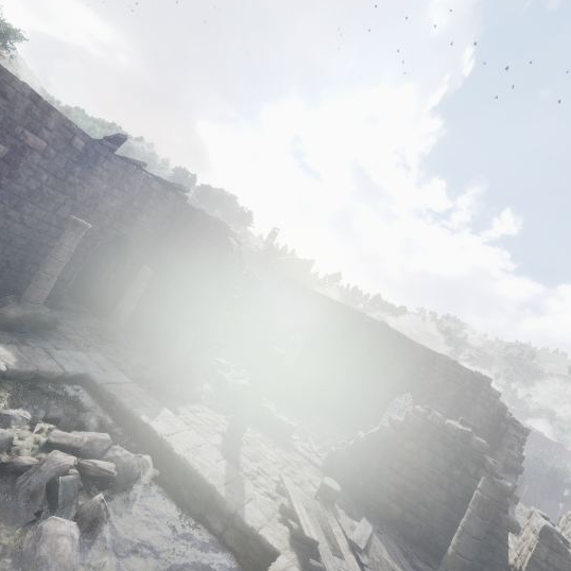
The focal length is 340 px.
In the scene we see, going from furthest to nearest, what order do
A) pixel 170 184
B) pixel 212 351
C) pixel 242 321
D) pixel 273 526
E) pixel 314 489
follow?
pixel 242 321 → pixel 170 184 → pixel 212 351 → pixel 314 489 → pixel 273 526

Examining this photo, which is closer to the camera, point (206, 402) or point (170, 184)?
point (206, 402)

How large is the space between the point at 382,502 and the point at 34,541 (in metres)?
10.2

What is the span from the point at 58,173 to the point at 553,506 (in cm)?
7559

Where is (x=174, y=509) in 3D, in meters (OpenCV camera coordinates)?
(-2.35, 4.82, 7.49)

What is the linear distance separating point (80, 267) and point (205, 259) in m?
5.29

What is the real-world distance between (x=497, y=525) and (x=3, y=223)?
19055mm

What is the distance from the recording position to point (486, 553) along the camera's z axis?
33.8 ft

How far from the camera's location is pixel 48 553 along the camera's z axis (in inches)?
203

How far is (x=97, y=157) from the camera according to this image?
13.8 m

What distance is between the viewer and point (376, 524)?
1095 centimetres

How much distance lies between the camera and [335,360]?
23.1 meters

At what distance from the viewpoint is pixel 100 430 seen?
8869 mm

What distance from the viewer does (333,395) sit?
21.8m

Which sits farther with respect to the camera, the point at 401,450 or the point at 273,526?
the point at 401,450

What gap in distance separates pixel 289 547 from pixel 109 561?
3.47 metres

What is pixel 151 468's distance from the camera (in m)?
8.11

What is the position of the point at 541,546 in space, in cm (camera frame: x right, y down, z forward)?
(748, 759, 962)

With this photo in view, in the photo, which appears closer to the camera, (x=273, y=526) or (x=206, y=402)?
(x=273, y=526)

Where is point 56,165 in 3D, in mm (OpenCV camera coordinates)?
(-8276, -4383, 12750)

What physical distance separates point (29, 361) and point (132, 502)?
4.67 m

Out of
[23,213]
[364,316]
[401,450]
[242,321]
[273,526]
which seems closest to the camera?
[273,526]

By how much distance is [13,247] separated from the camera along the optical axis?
12.8 meters
